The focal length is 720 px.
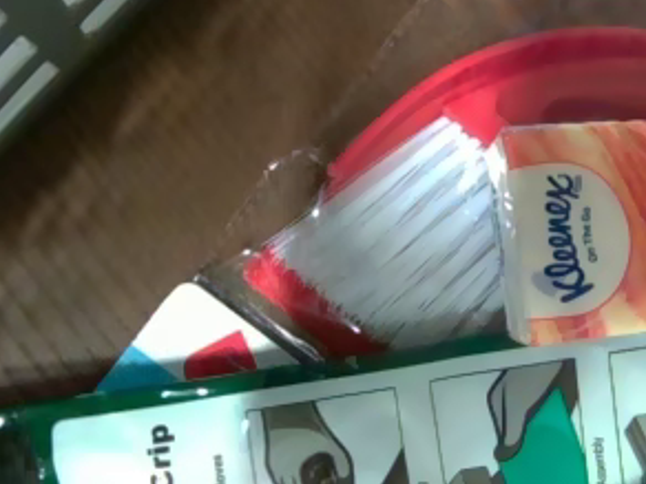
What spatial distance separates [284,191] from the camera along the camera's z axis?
0.697 feet

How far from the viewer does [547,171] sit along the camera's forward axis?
17.6 centimetres

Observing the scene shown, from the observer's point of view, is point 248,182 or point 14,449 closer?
point 14,449

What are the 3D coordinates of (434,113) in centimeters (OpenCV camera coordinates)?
(3.3, -3.8, 20.9)

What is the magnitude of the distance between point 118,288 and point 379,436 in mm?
86

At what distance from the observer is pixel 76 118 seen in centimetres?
21.4

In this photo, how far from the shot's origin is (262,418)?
0.627 ft

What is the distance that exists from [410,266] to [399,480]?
2.30 inches

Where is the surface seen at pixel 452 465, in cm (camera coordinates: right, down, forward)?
(3.5, 5.9, 19.2)

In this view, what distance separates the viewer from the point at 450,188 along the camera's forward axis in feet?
0.68

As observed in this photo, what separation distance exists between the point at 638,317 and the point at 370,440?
7.5cm

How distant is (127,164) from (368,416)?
0.330 ft

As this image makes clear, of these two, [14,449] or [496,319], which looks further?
[496,319]

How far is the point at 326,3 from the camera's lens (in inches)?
8.61

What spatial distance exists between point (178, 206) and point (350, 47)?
71 millimetres

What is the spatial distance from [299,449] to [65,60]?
0.11m

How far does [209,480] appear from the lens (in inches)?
7.48

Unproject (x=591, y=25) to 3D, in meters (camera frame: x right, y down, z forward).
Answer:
(0.082, -0.066, 0.212)

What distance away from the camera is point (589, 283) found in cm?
17.1

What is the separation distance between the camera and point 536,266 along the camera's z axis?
0.17 metres
